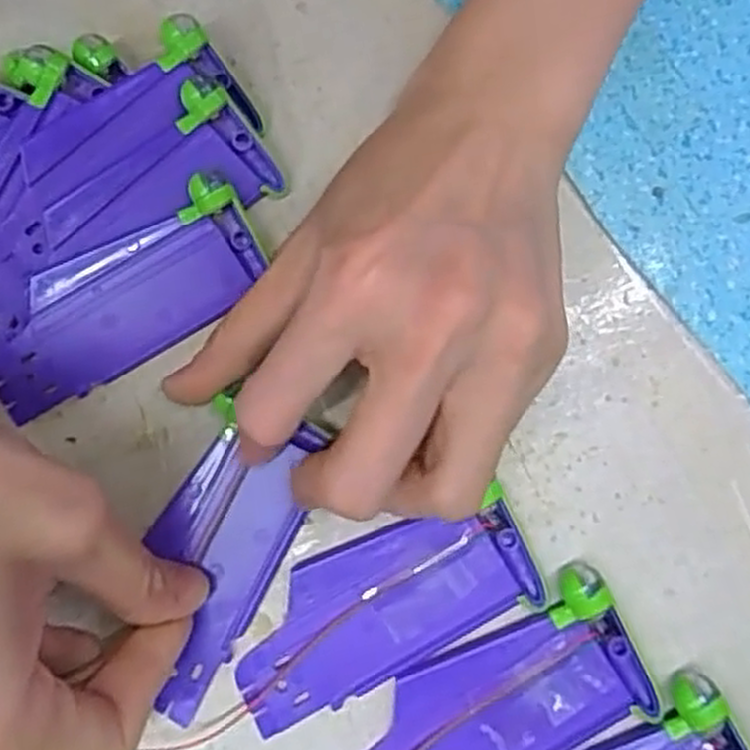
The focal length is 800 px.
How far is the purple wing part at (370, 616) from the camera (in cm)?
22.6
